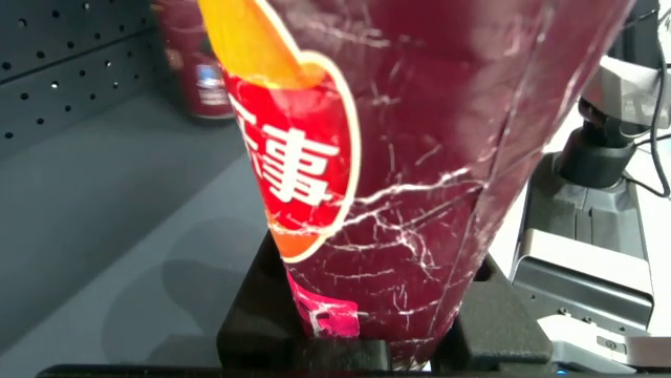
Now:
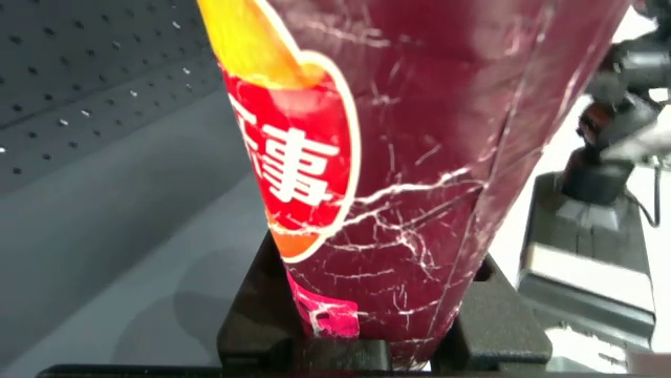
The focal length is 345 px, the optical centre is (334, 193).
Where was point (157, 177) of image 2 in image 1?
[138, 158]
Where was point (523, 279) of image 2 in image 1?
[520, 262]
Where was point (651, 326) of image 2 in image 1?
[649, 308]
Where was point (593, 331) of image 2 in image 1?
[592, 315]
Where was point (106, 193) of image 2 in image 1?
[80, 176]
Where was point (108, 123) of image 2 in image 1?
[80, 97]
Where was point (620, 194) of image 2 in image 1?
[619, 177]
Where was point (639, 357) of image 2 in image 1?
[637, 342]
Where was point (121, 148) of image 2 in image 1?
[96, 125]
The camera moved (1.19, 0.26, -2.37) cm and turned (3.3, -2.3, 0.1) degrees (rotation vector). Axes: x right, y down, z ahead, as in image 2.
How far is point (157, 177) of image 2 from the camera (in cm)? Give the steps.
In image 1: (138, 158)
Lens distortion: small
Corrected for the turn = (138, 158) rotated by (-3.3, 2.3, -0.1) degrees = (157, 179)
Parallax in y = 179 - 177 = 2 px, too small to triangulate
Depth ≈ 33.1 cm
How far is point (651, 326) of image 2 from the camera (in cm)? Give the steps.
In image 1: (649, 308)
Lens distortion: small
Corrected for the turn = (649, 308) rotated by (-3.3, 2.3, -0.1) degrees = (683, 335)
Parallax in x = 683 - 651 = 32 px
Pixels from centre = 683 - 334 = 349 px
Depth = (focal length × move right - pixels from centre × move ahead) / parallax = (345 × 1.19 - 349 × (-2.37)) / 32 = (410.55 - (-827.13)) / 32 = 1237.68 / 32 = 38.7 cm
